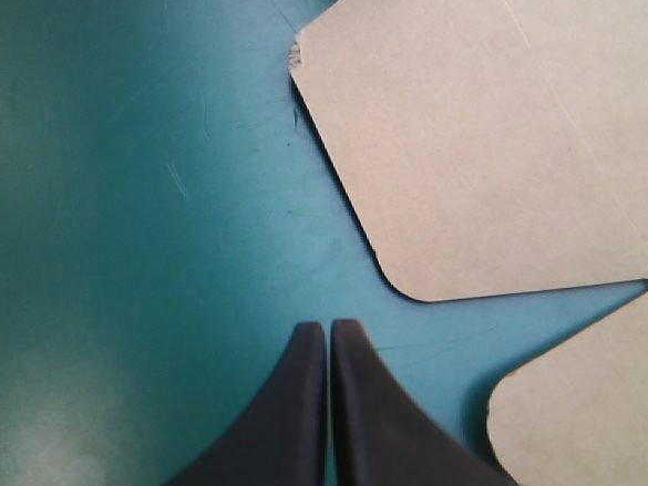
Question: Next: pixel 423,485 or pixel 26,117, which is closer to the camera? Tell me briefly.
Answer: Going with pixel 423,485.

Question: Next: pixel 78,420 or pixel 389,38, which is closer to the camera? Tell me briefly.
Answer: Going with pixel 78,420.

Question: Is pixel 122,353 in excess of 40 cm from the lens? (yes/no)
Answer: No.

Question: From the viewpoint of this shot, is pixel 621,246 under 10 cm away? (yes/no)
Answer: No.

